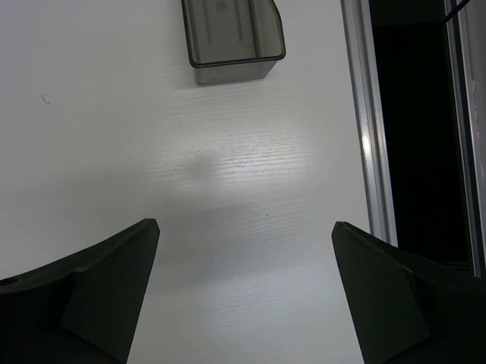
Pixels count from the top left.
depth to the metal rail seen at <368, 121>: 33.0 cm
the metal rail seen at <368, 121> offset left or right: 13.7 cm right
